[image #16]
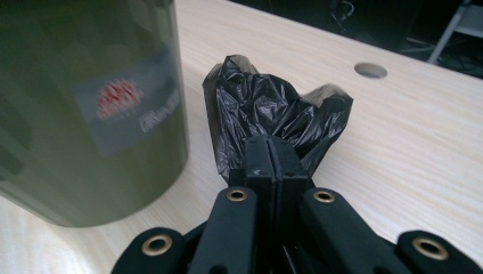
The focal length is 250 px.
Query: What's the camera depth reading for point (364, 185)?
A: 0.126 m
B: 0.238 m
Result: B: 0.238 m
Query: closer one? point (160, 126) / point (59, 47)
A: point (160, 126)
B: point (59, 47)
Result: B: point (59, 47)
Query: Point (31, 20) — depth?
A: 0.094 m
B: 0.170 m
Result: A: 0.094 m
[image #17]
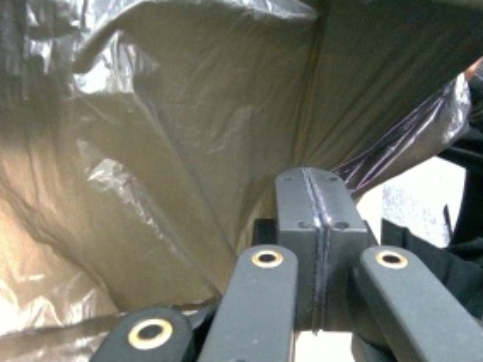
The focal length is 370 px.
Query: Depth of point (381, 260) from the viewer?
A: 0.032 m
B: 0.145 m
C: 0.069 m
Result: C: 0.069 m
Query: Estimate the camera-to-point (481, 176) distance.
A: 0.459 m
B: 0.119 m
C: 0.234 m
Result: A: 0.459 m
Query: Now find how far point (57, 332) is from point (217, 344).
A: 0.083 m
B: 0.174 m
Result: B: 0.174 m
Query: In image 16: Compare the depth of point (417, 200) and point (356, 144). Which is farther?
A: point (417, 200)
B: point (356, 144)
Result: B: point (356, 144)
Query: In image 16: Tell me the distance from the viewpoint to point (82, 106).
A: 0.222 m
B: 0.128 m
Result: B: 0.128 m
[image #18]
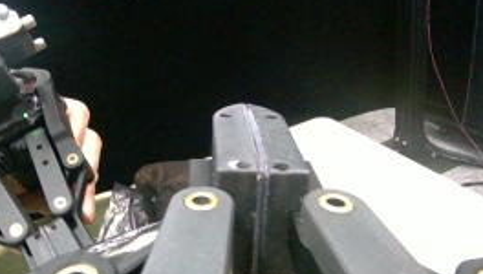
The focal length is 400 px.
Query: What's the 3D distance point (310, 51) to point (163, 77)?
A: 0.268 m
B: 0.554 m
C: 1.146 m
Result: B: 0.554 m
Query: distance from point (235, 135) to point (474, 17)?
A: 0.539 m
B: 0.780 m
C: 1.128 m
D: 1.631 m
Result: D: 1.631 m
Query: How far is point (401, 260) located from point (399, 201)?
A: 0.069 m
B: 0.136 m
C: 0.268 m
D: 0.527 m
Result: D: 0.527 m
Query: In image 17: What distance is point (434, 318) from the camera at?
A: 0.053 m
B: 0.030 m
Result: A: 0.053 m
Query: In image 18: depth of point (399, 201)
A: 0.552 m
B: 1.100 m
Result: A: 0.552 m
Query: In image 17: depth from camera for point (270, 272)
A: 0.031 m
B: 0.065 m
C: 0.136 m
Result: B: 0.065 m
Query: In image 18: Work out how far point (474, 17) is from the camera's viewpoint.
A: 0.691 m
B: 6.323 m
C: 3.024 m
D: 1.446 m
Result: D: 1.446 m
